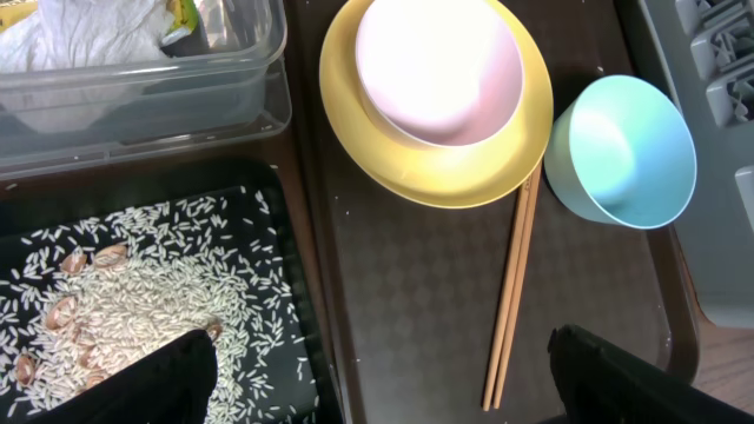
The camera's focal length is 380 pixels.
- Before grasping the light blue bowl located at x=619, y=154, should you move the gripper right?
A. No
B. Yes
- B
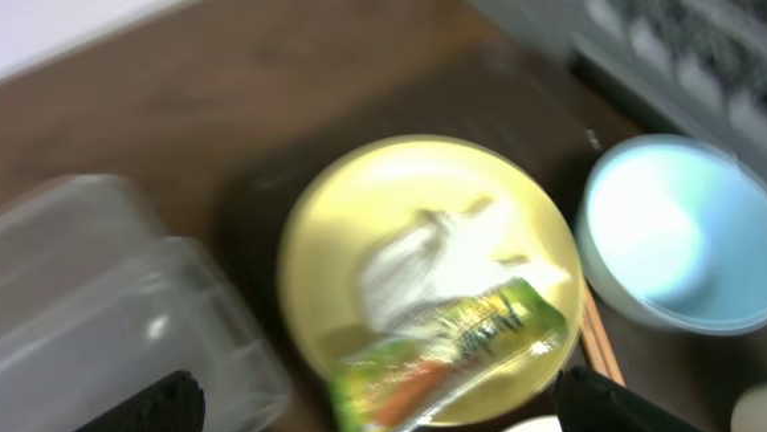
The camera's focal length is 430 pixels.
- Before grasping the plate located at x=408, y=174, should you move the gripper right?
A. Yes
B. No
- A
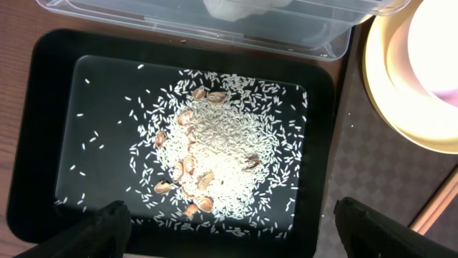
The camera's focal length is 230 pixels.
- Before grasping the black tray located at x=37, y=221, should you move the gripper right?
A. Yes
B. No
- B
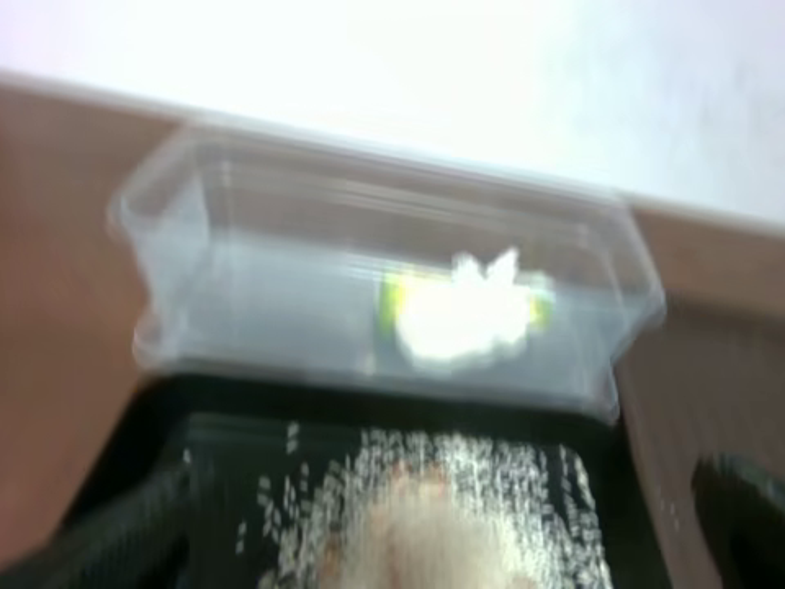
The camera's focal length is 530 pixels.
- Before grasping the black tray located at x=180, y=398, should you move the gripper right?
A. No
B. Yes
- A
